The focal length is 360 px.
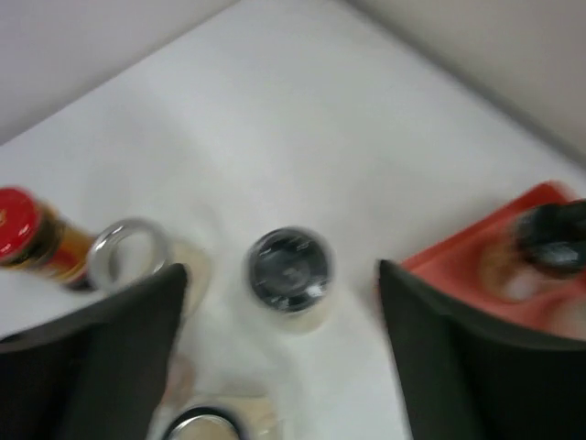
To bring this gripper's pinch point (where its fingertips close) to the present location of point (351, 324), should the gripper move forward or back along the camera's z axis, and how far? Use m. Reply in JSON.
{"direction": "forward", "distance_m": 0.208}

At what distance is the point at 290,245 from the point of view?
25.6 centimetres

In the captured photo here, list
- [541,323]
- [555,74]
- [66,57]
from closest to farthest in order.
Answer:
[541,323], [555,74], [66,57]

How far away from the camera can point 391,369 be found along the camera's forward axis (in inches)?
13.30

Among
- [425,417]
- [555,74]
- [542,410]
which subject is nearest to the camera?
[542,410]

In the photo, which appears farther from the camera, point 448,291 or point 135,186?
point 135,186

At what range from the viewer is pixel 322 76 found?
486 millimetres

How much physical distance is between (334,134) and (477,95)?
0.625 feet

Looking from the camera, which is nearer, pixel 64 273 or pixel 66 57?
pixel 64 273

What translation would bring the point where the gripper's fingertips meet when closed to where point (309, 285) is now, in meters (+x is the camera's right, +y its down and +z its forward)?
(0.015, 0.023, 0.096)

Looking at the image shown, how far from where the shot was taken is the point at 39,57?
1.497 ft

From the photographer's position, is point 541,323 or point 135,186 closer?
point 541,323

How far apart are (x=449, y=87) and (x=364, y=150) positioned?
0.484ft

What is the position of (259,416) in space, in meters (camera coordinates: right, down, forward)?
(-0.032, 0.179, 0.331)

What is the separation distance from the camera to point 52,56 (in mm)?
464

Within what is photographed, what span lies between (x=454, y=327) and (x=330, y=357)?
0.287 m

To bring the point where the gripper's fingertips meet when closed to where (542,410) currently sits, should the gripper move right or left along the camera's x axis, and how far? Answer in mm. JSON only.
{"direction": "right", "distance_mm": 43}

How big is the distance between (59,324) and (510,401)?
95 millimetres

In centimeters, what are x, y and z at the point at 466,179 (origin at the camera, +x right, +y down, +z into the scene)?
(19.5, -4.9, 40.9)

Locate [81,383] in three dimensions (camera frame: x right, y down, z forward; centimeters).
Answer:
(-4.6, 3.4, 7.6)

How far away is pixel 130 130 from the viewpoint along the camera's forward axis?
477 mm

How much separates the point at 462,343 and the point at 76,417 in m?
0.082

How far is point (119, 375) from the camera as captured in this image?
0.093 m

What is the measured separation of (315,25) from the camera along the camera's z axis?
527mm

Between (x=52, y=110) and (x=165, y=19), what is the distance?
0.679ft

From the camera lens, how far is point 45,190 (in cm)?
45.3

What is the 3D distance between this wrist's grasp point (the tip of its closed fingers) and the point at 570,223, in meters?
0.226
